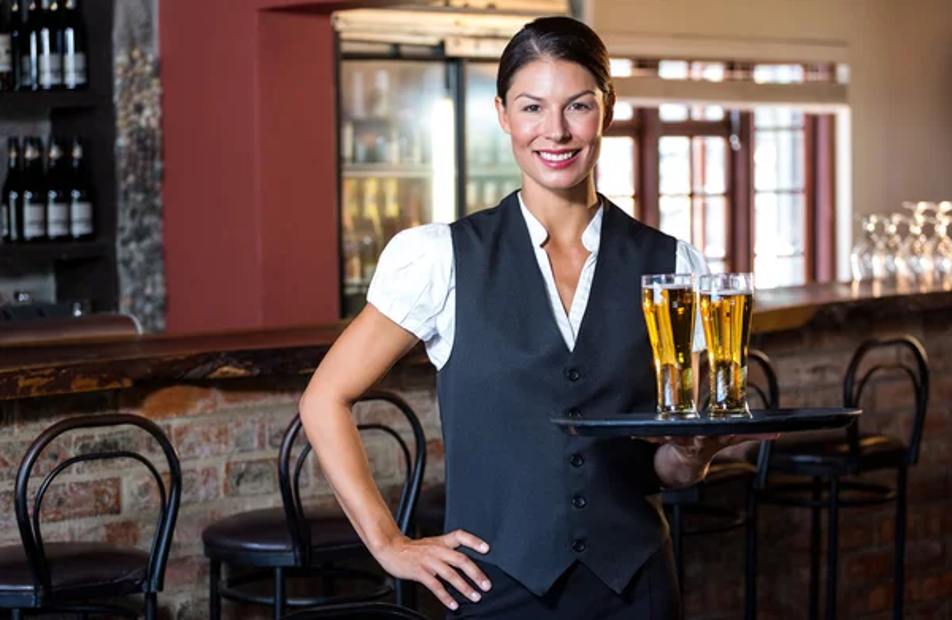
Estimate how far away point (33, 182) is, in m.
5.26
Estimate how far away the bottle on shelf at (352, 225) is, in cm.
594.1
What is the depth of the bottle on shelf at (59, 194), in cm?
527.0
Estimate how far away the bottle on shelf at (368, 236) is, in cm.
599.2
